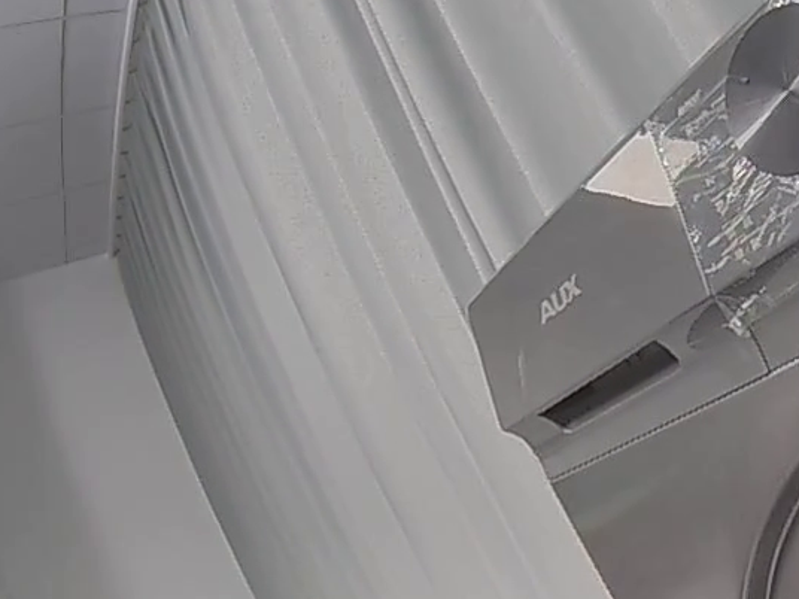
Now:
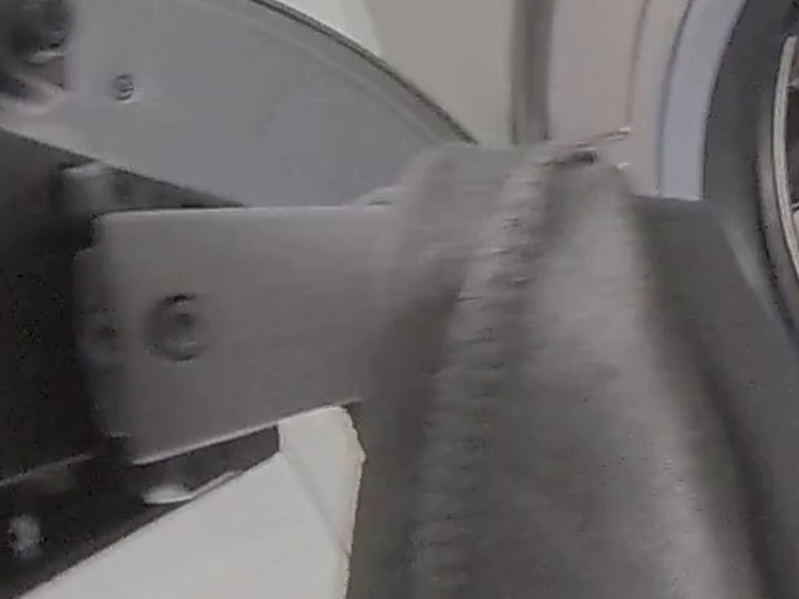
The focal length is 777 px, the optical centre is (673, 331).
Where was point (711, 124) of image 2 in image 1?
out of view
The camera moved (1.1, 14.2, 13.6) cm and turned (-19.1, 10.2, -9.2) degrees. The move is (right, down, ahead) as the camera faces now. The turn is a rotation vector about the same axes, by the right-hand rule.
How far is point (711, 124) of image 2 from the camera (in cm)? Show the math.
In image 1: out of view, so can't triangulate
Depth by eye ~ 25.8 cm
